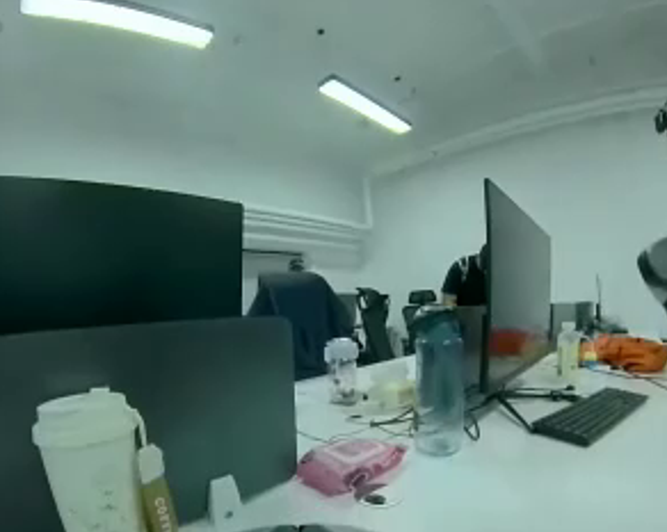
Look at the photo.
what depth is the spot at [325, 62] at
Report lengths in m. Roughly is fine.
3.17
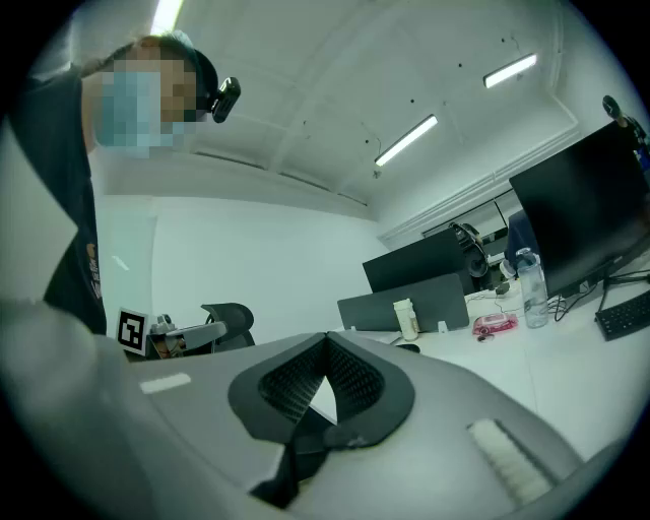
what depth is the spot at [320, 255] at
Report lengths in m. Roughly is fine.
2.42
